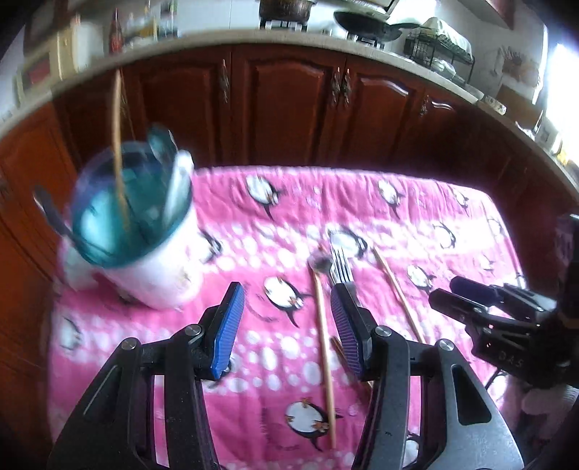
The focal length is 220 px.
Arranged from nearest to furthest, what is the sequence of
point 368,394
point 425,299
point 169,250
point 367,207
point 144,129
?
point 169,250 → point 368,394 → point 425,299 → point 367,207 → point 144,129

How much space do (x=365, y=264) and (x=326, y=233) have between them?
0.067m

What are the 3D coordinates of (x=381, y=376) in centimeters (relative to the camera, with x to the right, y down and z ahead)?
(3.0, 4.5, 5.7)

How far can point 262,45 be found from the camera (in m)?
0.526

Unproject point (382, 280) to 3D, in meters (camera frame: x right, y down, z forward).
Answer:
(0.124, 0.057, 0.266)

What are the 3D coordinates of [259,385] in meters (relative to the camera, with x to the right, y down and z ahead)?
(-0.025, 0.140, 0.175)

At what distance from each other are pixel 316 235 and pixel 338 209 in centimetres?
5.0

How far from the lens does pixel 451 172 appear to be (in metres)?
0.962

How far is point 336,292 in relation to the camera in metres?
0.112

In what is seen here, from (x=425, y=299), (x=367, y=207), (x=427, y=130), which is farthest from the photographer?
(x=427, y=130)

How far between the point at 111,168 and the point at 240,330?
0.702ft

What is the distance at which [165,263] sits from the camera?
15.3 centimetres

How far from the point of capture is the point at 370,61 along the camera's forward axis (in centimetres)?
59.5

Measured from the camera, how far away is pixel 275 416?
15.7 centimetres

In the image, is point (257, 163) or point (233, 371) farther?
point (257, 163)

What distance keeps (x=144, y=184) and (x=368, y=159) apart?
0.986 m

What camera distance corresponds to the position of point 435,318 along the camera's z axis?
23.1cm

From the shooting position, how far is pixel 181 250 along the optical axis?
16.5 centimetres

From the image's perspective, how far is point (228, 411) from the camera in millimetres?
154

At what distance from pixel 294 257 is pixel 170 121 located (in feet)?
2.457

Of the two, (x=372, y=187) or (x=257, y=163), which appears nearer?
(x=372, y=187)

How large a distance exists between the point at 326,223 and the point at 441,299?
184mm

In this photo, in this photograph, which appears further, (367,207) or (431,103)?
(431,103)
